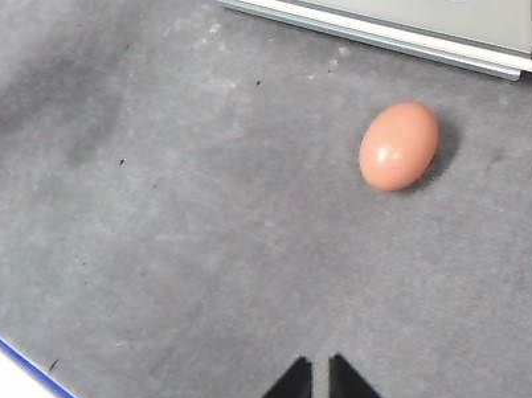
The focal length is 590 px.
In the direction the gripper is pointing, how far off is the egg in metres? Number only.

0.239

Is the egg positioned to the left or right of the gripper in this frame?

right

